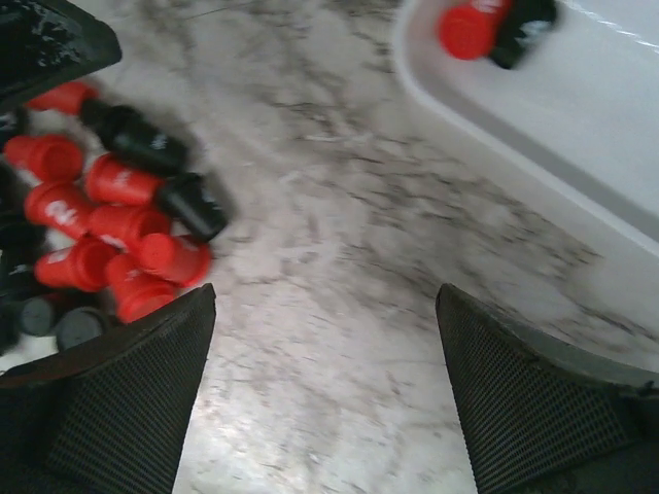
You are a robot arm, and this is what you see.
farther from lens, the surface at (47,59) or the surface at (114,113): surface at (114,113)
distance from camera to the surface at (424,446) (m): 0.247
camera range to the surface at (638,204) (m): 0.253
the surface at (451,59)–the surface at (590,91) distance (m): 0.094
